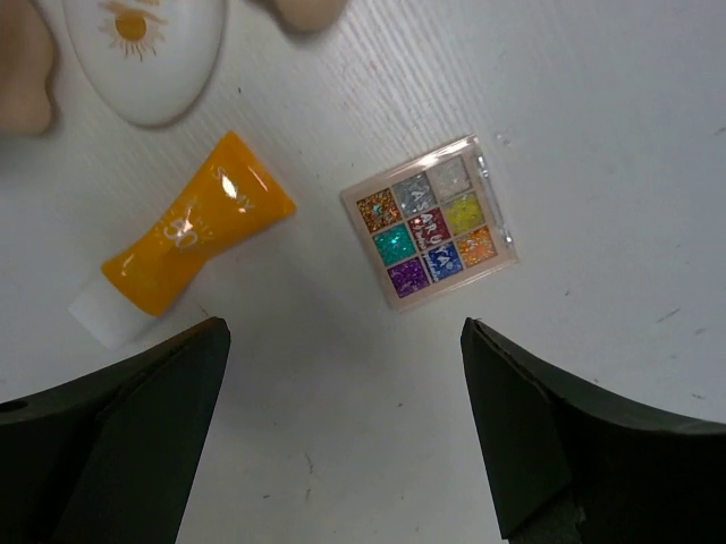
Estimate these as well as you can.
distance from pixel <573, 261> to the multicolour palette at pixel <432, 222>? No need to be exact.
Just about 0.08 meters.
Depth estimate for the multicolour palette at pixel <432, 222>, please. No need to be exact.
0.23 meters, roughly.
I'd like the distance from the camera to pixel <321, 30>. No need to be exact.
0.20 meters from the camera.
Along the viewing direction, how far away is pixel <337, 297>? No need to be exact.
0.24 meters from the camera.
Is pixel <424, 194> more than 0.4 meters from where the picture was taken? (Y/N)
N
What depth would a depth sensor at the camera report for pixel <573, 261>? No need to be exact.
It's about 0.24 meters away.
